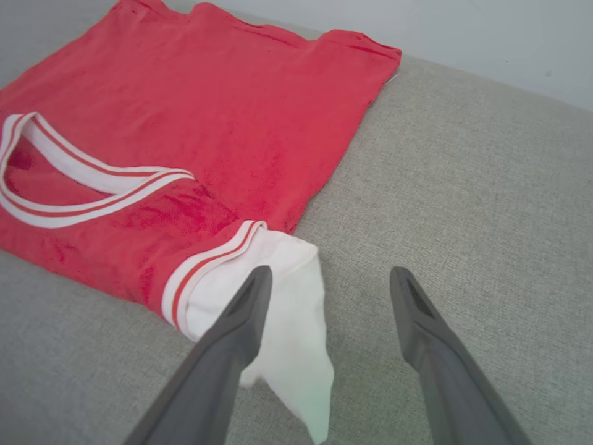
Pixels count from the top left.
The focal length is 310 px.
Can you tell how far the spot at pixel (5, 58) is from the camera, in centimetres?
Approx. 36.3 centimetres.
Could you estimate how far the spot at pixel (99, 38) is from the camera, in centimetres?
Approx. 36.7 centimetres.
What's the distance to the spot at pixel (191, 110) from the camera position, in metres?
Approx. 0.281 metres.
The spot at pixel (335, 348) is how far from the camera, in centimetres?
Approx. 17.4 centimetres.
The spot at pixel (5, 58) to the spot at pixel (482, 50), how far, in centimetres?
Approx. 63.1 centimetres.
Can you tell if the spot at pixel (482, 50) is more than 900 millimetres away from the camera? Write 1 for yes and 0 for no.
0
